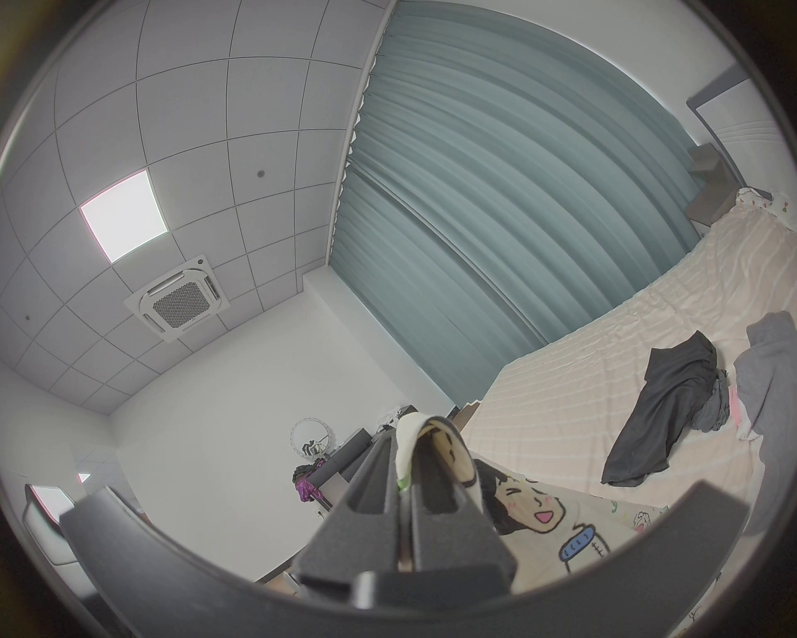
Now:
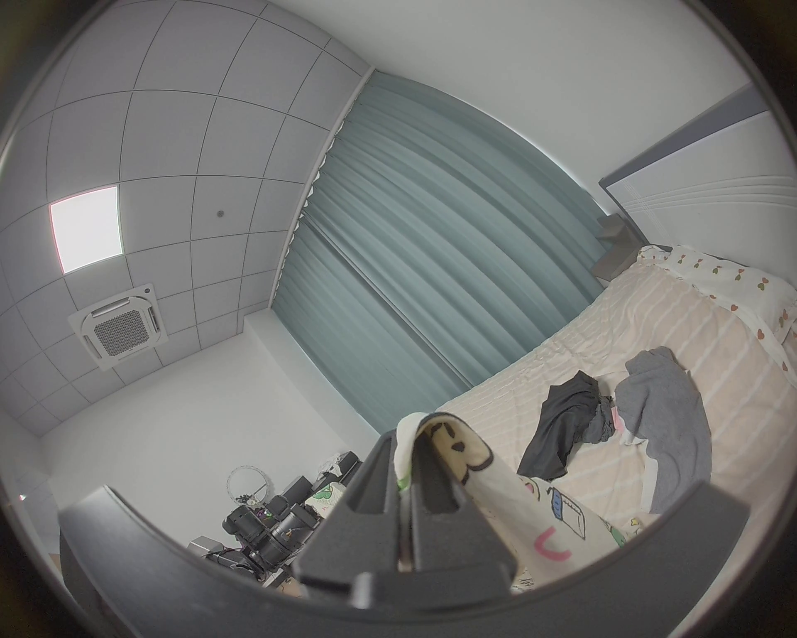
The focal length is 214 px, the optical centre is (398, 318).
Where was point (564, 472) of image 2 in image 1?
[665, 467]
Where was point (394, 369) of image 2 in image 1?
[458, 321]
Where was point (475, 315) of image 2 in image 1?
[553, 259]
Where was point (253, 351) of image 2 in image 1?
[314, 308]
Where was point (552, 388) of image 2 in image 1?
[654, 351]
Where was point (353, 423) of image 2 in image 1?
[414, 377]
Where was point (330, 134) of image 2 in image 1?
[364, 73]
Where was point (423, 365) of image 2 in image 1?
[491, 317]
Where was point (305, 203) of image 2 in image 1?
[350, 150]
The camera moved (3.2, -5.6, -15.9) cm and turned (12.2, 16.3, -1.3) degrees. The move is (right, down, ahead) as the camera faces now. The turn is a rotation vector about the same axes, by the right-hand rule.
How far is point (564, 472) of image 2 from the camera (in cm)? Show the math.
In image 1: (665, 467)
Lens distortion: too large to triangulate
Depth by eye ≈ 43.4 cm
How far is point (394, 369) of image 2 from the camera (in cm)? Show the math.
In image 1: (458, 321)
Lens distortion: small
Without the rotation = (458, 321) rotated by (-12.2, -16.3, 1.3) degrees = (396, 367)
Shift in x = 396 − 394 = 2 px, too small to triangulate
Depth by eye ≈ 224.2 cm
